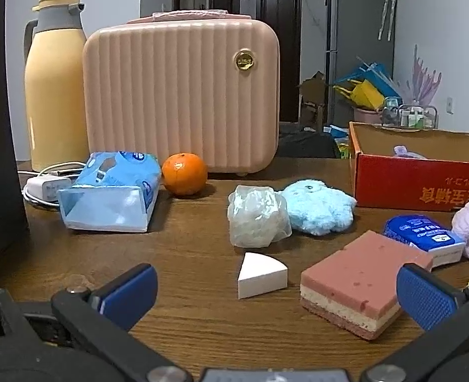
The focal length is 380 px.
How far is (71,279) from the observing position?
0.323m

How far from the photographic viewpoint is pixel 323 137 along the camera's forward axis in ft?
4.250

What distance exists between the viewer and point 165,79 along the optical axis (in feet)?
1.720

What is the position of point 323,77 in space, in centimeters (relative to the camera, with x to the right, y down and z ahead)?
(102.0, -132.9, 418.2)

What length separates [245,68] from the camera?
1.666 feet

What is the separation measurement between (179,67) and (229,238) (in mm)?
266

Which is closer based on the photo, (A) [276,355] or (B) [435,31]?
(A) [276,355]

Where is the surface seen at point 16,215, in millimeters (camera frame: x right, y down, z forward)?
(-259, 31, 392)

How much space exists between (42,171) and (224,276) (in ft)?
1.471

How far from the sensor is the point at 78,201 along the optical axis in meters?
0.394

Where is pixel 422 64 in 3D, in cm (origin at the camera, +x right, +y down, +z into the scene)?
(121.8, -82.9, 214.4)

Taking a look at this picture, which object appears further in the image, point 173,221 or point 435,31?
point 435,31

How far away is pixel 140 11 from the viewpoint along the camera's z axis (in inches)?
99.11

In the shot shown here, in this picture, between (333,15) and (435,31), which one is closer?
(435,31)

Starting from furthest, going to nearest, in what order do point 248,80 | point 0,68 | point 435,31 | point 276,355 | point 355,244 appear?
point 435,31 > point 248,80 > point 0,68 > point 355,244 > point 276,355

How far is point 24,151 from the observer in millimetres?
3023

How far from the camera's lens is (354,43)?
2.802m

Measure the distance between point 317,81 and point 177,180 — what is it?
13.242 feet

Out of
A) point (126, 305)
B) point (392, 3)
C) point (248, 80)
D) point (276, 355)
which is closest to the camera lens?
point (126, 305)

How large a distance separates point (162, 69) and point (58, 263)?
30.9 centimetres

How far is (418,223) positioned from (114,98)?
1.483 ft

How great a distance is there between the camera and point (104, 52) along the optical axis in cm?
51.7

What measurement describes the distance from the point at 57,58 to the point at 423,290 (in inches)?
24.48
